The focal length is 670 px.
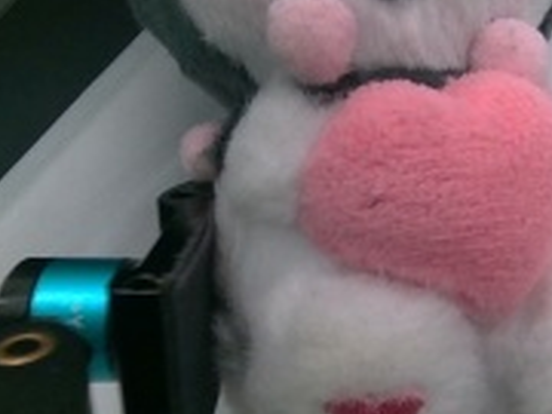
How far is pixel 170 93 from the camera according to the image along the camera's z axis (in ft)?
0.42

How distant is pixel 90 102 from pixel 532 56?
9.1cm

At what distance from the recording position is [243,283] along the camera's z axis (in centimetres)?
6.5

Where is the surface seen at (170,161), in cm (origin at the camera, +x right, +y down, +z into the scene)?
(-1.9, -0.9, 12.6)

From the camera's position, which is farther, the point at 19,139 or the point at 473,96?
the point at 19,139

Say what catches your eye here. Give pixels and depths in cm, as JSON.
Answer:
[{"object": "plush toy", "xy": [403, 179], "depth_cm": 5.3}]

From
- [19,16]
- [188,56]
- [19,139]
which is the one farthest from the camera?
[19,139]

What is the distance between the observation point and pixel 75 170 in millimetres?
130

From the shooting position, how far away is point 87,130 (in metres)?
0.13

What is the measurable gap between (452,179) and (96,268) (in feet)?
0.14

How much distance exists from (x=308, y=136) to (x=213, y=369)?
3.4 centimetres

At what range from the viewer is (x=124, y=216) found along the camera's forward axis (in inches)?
4.99

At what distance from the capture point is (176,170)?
4.95 inches

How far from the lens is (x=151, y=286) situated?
7.0cm

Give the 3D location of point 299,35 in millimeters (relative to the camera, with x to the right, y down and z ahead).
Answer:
(2, -16, 60)

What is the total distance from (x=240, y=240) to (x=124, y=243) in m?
0.07

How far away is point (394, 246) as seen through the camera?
0.06 m
